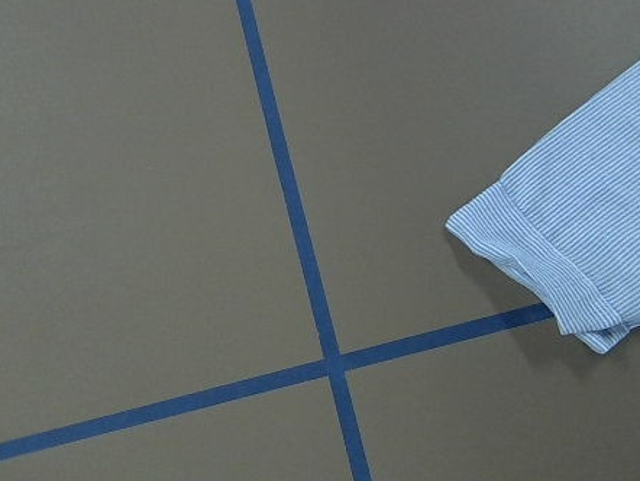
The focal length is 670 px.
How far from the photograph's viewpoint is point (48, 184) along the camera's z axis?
443 mm

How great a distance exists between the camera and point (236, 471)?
0.396 meters

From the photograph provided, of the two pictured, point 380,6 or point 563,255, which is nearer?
point 563,255

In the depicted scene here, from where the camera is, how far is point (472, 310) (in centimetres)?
40.1

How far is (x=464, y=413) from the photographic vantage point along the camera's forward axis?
0.390m

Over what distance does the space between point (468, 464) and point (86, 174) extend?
0.977 feet

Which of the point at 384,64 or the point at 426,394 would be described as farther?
the point at 384,64

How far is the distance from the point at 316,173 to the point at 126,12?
0.588 ft

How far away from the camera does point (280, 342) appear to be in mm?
408

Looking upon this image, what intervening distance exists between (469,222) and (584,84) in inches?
4.67

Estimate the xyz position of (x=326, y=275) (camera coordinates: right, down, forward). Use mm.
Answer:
(4, 22, 413)

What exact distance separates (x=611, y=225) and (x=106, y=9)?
36.2cm

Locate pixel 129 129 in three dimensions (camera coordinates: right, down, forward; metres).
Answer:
(-0.126, -0.074, 0.446)

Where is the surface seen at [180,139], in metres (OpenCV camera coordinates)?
(-0.092, -0.066, 0.441)

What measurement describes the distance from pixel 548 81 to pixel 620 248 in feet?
0.374

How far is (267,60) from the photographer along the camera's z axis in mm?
446

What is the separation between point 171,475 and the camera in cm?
39.9

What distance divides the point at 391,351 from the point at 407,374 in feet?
0.053

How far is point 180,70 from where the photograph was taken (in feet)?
1.478

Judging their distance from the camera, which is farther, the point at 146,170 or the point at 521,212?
the point at 146,170

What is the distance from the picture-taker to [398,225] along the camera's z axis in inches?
16.34
